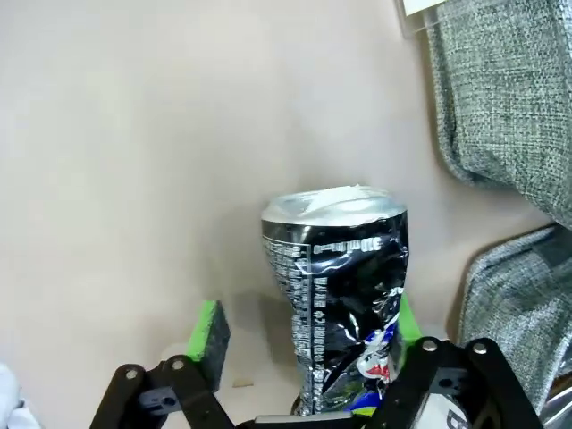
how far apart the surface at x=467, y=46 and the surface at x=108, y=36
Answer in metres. They're about 0.161 m apart.
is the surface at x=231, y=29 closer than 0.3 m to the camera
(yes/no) yes
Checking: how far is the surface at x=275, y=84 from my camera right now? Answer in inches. Maybe 5.4 in.
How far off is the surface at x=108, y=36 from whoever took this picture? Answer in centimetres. Maybe 12.2 cm.
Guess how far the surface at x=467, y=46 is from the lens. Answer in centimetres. I'd estimate 10.3 cm.
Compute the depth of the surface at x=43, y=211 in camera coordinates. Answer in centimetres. 14.0 cm, roughly.
